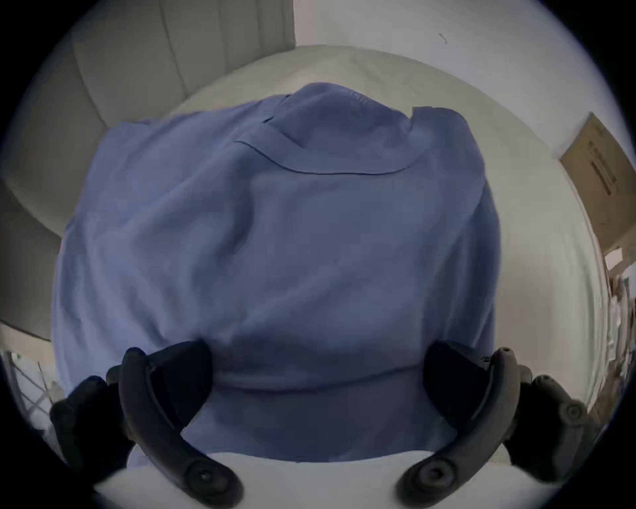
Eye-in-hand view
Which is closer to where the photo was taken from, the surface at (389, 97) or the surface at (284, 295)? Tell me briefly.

The nearer one is the surface at (284, 295).

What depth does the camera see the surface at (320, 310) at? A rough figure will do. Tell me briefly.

Approximately 91 mm.

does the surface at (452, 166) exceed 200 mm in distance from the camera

No

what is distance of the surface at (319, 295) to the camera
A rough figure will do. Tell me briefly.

Depth: 92 mm.

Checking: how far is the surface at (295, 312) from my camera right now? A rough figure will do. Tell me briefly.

The camera is 91 mm from the surface at (295, 312).

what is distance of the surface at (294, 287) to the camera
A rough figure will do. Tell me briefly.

I'd estimate 94 mm.

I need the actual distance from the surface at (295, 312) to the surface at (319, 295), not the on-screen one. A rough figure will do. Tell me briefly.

About 15 mm.

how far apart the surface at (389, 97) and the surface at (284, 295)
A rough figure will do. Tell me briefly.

Estimated: 230 mm.

